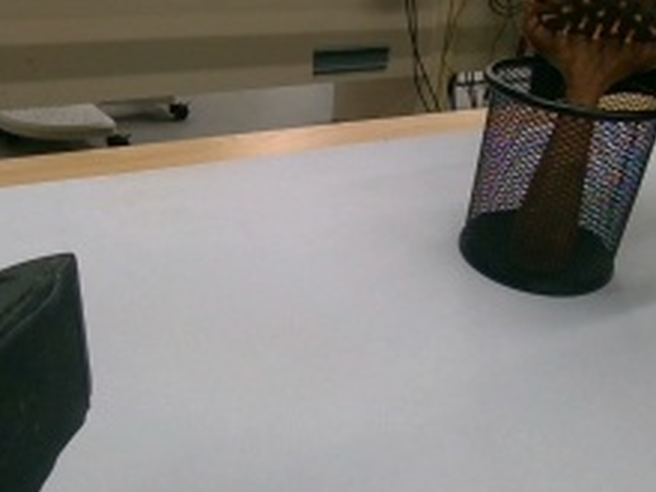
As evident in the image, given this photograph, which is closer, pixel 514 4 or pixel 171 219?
pixel 171 219

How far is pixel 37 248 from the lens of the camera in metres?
0.33

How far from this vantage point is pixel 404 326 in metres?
0.29

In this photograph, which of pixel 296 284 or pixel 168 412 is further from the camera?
pixel 296 284

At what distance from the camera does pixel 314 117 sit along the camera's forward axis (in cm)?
221.6

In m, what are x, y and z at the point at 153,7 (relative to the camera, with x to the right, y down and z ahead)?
(-0.366, -0.500, 1.335)

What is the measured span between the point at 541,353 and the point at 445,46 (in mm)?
1496

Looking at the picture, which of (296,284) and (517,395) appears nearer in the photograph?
(517,395)

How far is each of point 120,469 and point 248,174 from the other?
9.67 inches

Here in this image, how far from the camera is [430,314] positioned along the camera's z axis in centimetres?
30.4

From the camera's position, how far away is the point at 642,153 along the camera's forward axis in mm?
293

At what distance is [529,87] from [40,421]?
31.7cm

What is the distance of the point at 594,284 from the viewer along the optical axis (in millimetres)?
328

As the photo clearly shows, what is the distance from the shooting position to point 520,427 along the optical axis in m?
0.24

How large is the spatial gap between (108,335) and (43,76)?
1.22 meters

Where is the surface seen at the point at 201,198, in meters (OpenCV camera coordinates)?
(-0.077, -0.029, 0.390)

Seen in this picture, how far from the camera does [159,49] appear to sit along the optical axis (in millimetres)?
1390

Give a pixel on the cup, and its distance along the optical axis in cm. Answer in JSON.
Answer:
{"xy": [562, 180], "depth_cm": 29.7}
